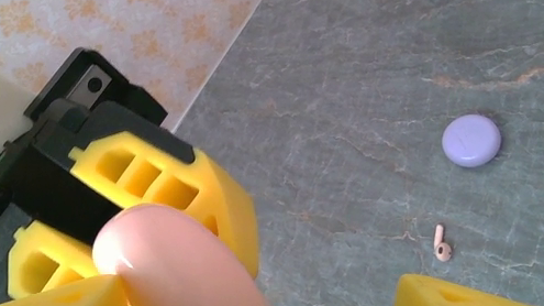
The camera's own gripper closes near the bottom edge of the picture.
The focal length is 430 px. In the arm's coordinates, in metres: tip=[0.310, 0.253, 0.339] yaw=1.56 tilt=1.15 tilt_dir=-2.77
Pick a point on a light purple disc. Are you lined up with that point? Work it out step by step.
Light purple disc: at (472, 140)
Where the gripper would land if lowered straight down: (262, 293)
Offset right in the picture ≈ -0.005 m (measured in the arm's xy plane; from this camera angle, the point appears right of the landing spot)
Offset up in the picture ≈ 0.177 m
Picture right, in the arm's axes = (cos(yaw), sin(yaw)) = (cos(1.56), sin(1.56)) = (0.011, 1.000)
Picture up, in the arm's axes = (-sin(yaw), cos(yaw)) = (-1.000, 0.011)
Move = offset right * picture right + offset up * picture up = -0.005 * (0.011, 1.000) + 0.177 * (-1.000, 0.011) = (-0.177, -0.003) m
New position = tip + move = (0.310, 0.253) + (-0.177, -0.003) = (0.133, 0.250) m
Length of the move = sqrt((-0.177)^2 + (-0.003)^2) = 0.177 m
Lined up (within 0.02 m)? 0.177 >= 0.02, so no
